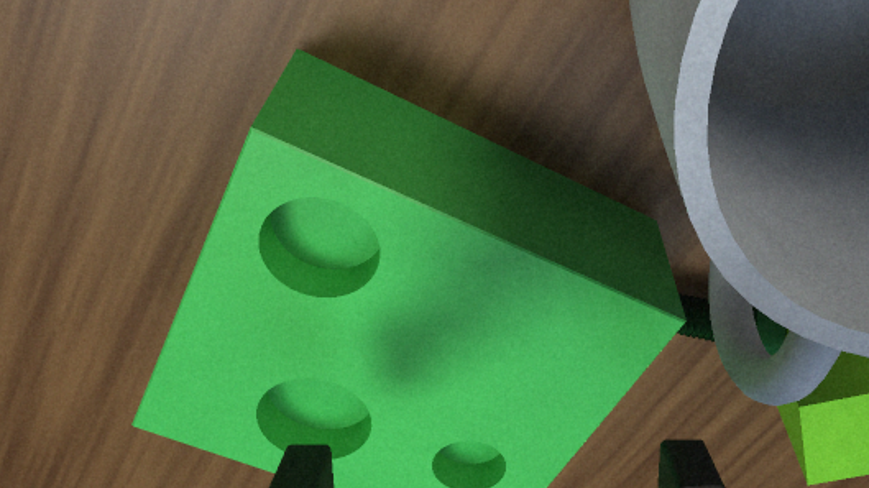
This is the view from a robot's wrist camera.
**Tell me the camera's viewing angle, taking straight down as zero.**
Approx. 34°

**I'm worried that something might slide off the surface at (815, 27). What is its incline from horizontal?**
Approx. 0°

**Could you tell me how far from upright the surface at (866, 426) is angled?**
Approx. 90°

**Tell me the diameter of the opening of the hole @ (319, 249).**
Approx. 27 millimetres

